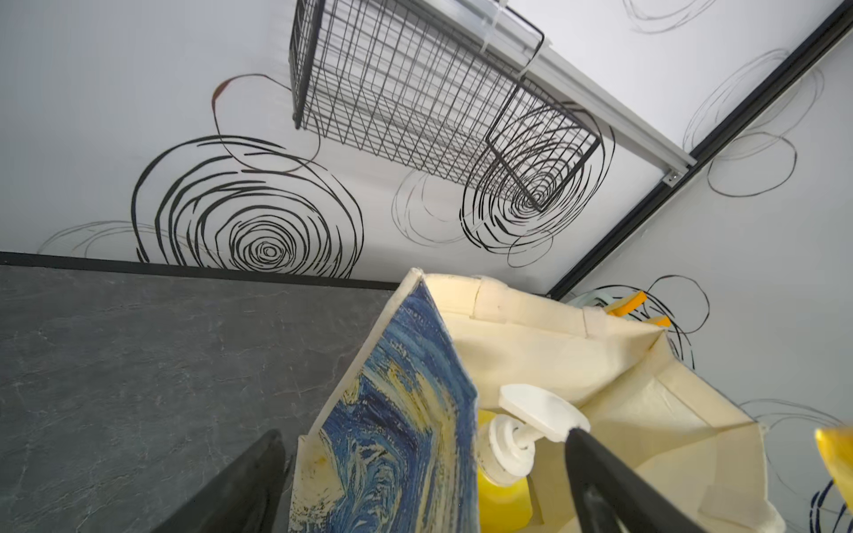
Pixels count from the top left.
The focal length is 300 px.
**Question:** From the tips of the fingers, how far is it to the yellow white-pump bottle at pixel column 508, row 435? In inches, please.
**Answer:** 4.5 inches

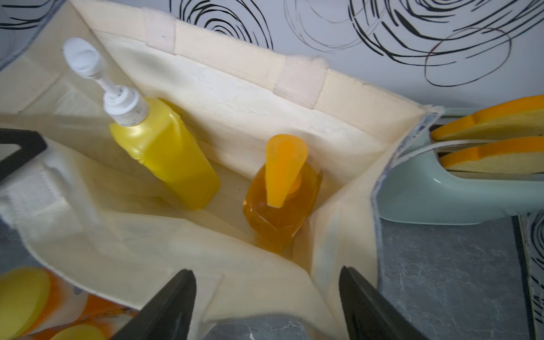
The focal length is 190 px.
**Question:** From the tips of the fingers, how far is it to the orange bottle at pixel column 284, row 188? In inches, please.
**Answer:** 2.0 inches

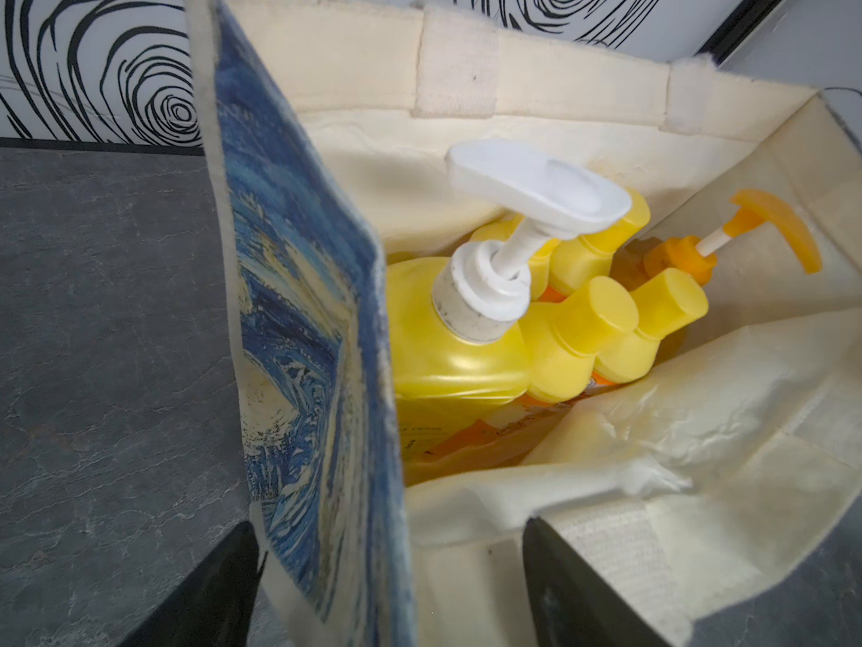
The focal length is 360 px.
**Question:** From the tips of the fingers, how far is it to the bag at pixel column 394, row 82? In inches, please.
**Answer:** 6.2 inches

